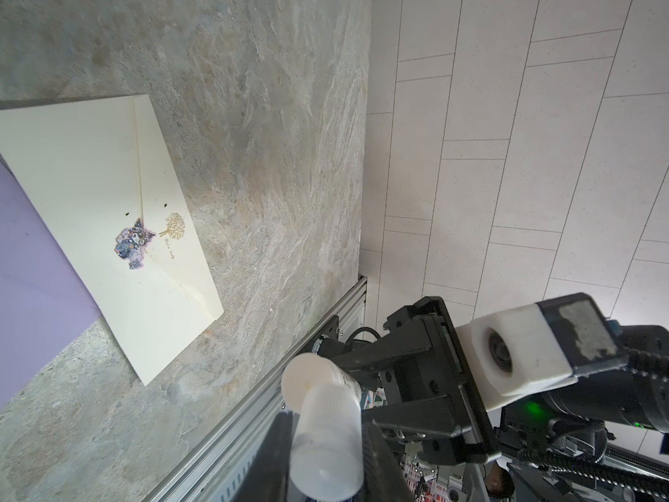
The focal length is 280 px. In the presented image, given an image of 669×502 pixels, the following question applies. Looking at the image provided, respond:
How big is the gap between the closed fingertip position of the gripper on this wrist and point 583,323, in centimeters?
12.1

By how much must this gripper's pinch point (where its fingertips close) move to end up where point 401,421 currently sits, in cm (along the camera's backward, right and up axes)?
(-7.2, 4.6, -3.8)

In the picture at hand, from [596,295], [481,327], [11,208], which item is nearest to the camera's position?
[481,327]

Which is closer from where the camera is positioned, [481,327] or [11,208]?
[481,327]

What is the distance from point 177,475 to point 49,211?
11.43 inches

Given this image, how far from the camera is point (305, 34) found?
1.389 feet

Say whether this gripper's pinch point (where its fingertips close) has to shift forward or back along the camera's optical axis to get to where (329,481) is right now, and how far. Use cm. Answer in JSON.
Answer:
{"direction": "back", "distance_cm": 1.7}

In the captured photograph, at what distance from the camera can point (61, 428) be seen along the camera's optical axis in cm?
19.8

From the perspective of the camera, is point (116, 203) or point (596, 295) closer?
point (116, 203)

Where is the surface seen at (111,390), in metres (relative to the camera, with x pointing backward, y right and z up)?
(-0.229, -0.198, -0.115)

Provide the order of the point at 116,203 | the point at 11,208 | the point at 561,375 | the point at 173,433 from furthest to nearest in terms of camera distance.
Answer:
the point at 173,433
the point at 116,203
the point at 11,208
the point at 561,375

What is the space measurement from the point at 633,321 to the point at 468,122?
20.72 inches

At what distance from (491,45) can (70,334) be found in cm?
79.9

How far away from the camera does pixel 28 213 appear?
171 millimetres

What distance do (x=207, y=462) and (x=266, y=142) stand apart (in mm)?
396

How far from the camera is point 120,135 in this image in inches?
8.50

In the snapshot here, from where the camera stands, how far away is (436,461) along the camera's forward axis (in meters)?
0.186

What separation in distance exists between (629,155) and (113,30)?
79.6 centimetres

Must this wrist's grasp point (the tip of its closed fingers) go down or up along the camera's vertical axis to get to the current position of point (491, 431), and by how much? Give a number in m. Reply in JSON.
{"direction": "down", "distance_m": 0.049}

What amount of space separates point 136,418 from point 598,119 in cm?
84.8

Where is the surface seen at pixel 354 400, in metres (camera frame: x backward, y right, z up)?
(-0.104, 0.007, -0.054)

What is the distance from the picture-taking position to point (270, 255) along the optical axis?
412 mm

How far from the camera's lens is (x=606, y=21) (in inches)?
21.25

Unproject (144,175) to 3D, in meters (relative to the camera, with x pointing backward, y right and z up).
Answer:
(-0.235, -0.165, 0.060)

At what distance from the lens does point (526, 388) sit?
0.410 feet

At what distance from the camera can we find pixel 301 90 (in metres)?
0.433

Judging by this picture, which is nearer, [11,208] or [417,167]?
[11,208]
